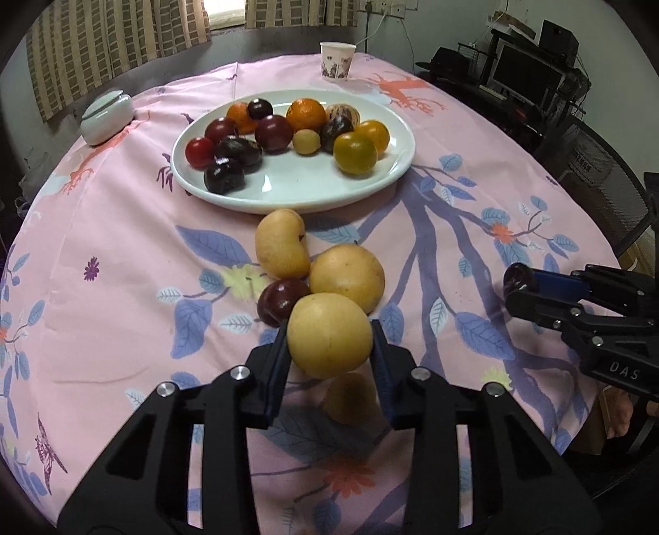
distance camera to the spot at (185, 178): 186 millimeters
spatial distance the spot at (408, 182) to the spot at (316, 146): 98 millimeters
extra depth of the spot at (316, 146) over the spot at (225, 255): 59 millimeters
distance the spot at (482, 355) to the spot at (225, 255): 195 millimeters
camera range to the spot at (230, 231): 189 millimeters
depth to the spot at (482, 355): 140 millimeters
